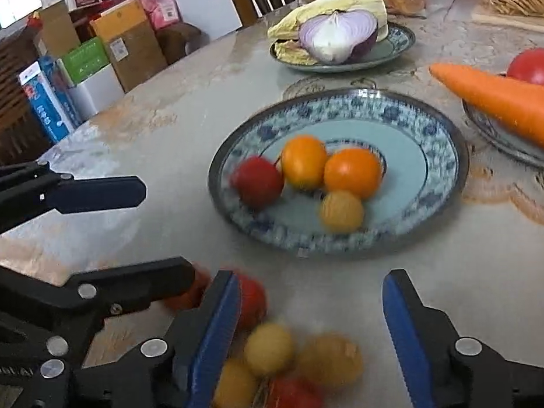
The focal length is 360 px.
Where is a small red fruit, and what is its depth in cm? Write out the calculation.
Position in the image: (256, 180)
Edge pixels: (241, 162), (274, 202)
Apparent size = √((274 - 241)² + (202 - 162)²) = 52 px
Real size ≈ 3.1 cm
Depth = focal length · real size / apparent size = 360 · 3.1 / 52 = 21.5 cm
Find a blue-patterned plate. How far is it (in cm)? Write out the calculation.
Position in the image: (421, 151)
Edge pixels: (213, 198), (464, 144)
Apparent size = √((464 - 213)² + (198 - 144)²) = 257 px
Real size ≈ 17.1 cm
Depth = focal length · real size / apparent size = 360 · 17.1 / 257 = 24.0 cm
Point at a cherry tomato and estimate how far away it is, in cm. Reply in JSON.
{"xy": [295, 401], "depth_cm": 12.5}
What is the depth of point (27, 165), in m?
0.163
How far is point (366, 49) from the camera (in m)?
0.357
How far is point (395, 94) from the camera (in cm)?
28.7
